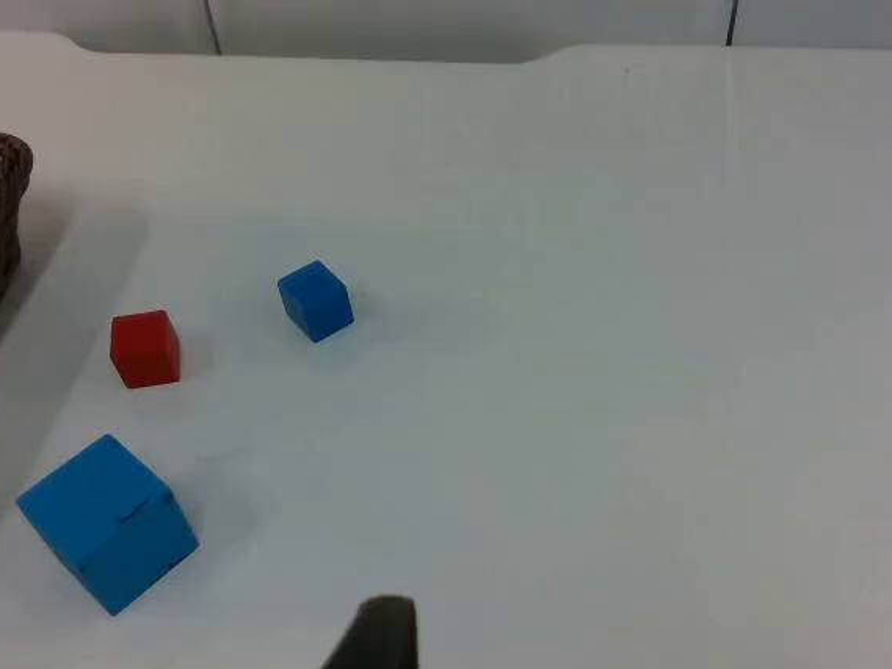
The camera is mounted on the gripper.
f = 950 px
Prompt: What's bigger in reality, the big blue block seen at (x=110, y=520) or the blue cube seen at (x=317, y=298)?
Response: the big blue block

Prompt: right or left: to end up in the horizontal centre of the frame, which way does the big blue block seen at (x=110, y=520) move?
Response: right

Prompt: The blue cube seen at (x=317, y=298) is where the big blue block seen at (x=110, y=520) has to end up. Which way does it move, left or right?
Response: right

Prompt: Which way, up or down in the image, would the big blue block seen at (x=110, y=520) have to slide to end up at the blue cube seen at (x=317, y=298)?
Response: up

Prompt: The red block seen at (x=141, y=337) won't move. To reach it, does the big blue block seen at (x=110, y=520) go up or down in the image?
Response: up

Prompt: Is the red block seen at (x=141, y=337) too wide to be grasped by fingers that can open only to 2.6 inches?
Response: nope

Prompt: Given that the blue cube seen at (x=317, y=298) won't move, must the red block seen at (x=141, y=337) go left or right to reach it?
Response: right

